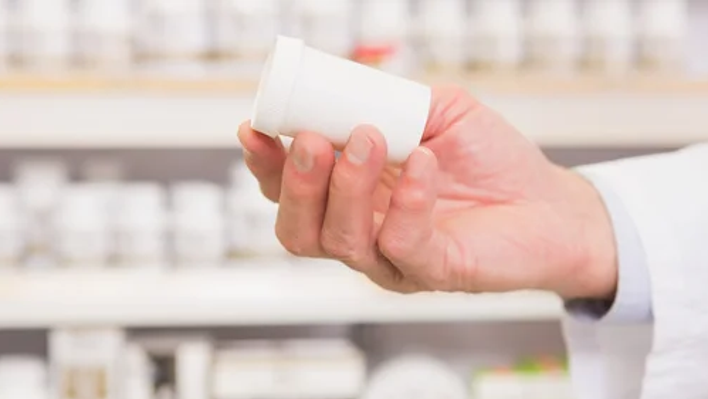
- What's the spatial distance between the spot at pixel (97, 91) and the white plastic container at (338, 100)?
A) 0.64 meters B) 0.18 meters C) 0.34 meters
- A
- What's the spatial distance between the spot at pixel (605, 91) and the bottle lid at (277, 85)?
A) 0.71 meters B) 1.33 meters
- A
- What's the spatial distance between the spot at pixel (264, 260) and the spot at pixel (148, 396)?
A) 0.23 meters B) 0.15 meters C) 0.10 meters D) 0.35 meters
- B
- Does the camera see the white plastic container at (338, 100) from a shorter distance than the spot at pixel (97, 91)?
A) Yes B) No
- A
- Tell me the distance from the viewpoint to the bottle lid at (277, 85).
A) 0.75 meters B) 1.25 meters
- A
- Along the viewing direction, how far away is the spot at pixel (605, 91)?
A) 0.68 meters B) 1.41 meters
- B
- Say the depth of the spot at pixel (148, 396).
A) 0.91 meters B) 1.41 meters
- B
